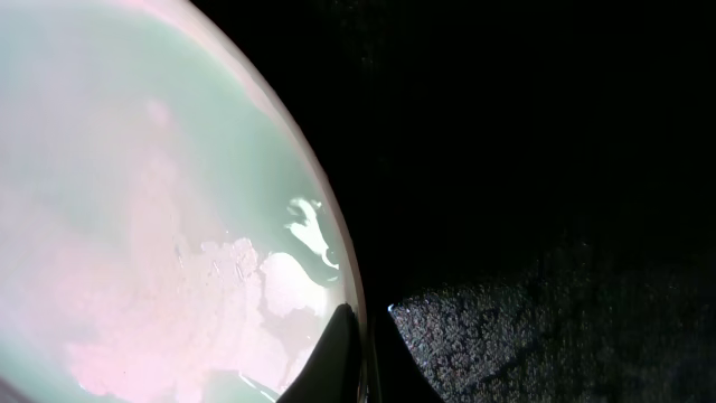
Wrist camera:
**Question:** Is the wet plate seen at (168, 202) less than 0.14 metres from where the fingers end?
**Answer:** Yes.

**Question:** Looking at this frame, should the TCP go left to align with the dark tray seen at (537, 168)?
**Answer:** No.

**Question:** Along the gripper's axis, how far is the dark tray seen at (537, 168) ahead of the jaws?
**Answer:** 7 millimetres.

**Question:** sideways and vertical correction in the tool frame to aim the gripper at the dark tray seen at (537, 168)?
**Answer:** 42 millimetres right / 43 millimetres up.

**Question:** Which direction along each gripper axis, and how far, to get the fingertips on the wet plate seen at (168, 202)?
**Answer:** 55 millimetres left / 26 millimetres up / 25 millimetres forward.

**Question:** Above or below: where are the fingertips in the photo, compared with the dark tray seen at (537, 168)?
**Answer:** Below.

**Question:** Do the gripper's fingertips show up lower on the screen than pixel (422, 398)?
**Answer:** No.

